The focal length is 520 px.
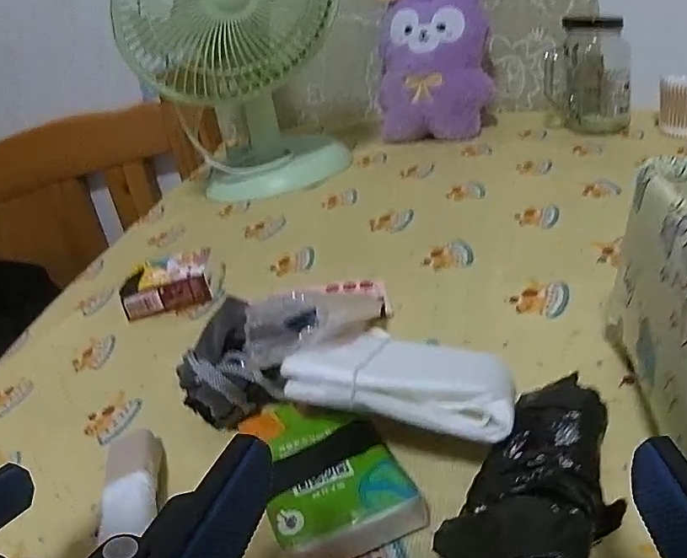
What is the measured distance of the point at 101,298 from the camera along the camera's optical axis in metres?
0.420

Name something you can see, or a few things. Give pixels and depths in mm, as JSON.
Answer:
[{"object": "counter", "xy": [456, 246], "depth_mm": 367}]

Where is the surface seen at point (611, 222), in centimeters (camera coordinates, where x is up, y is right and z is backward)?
(4.5, 20.0, -35.4)

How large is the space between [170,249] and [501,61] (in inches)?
19.11

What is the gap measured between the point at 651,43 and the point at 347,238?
520 millimetres

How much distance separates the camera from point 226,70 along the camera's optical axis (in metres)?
0.450

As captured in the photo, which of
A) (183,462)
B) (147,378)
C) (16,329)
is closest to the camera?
(183,462)

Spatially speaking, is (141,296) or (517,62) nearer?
(141,296)

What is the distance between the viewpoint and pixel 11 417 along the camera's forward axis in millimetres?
304

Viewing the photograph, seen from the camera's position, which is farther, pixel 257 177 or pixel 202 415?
pixel 257 177

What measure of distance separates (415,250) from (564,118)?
0.339m

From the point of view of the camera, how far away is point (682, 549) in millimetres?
71

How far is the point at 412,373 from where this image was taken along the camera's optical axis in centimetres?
19.2

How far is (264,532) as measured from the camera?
19.6 centimetres

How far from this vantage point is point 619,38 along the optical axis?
1.599ft

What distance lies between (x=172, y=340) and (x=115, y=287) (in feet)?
0.438

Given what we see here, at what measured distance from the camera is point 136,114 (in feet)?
2.508

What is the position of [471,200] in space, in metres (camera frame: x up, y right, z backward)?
(0.069, 0.109, -0.435)
